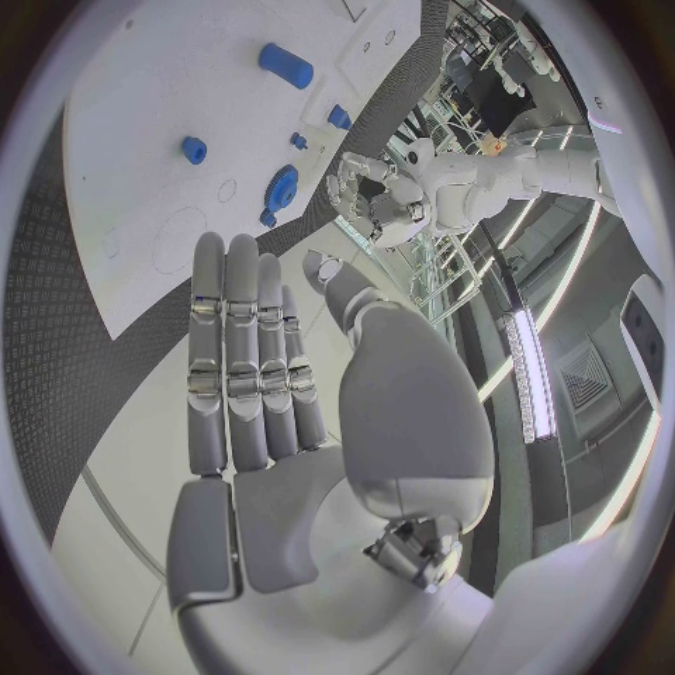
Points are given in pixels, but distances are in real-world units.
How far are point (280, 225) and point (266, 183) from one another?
15.3 cm

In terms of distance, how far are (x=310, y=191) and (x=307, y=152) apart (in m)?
0.12

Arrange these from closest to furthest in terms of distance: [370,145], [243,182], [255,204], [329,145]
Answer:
[243,182] → [255,204] → [329,145] → [370,145]

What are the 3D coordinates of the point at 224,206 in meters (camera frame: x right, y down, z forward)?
(-0.119, -0.118, 0.174)

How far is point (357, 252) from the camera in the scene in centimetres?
141.9

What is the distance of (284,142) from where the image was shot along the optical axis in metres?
0.18

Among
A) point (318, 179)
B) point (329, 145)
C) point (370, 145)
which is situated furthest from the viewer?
point (370, 145)

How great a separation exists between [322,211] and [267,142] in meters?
0.42

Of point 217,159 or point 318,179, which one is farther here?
point 318,179

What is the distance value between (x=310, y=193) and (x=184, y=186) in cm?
30.5

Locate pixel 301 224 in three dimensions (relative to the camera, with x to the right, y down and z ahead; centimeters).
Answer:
(-7.8, -24.4, 47.5)

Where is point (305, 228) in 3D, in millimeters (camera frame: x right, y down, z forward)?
(-74, -262, 533)

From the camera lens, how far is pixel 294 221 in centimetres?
41.6

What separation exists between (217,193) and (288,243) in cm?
35.3

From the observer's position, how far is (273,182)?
0.722 feet

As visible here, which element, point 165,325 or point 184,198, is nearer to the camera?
point 184,198

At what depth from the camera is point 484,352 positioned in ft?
7.53

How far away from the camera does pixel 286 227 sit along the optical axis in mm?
397

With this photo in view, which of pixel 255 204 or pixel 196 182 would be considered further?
pixel 255 204

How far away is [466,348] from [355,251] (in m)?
2.42

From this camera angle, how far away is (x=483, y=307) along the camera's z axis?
99.16 inches

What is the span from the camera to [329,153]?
29.9 cm

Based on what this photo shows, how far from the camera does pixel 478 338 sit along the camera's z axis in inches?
97.84
